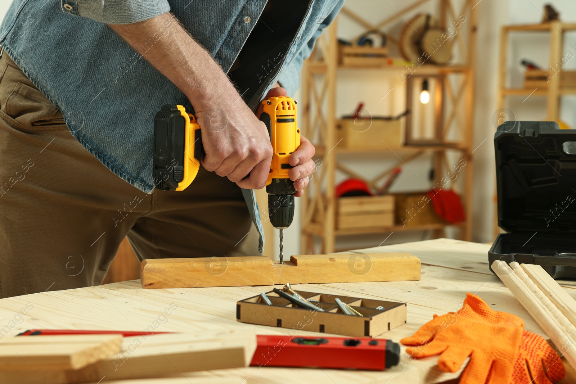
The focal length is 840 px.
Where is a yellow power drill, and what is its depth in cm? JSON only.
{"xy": [191, 151], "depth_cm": 114.3}
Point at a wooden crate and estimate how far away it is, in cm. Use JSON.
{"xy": [325, 318], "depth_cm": 96.4}
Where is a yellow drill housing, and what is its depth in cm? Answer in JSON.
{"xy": [281, 133], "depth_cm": 122.7}
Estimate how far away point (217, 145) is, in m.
1.153
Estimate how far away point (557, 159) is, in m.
1.322
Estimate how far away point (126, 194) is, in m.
1.292
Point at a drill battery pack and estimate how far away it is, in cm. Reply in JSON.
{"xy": [175, 148], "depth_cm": 112.5}
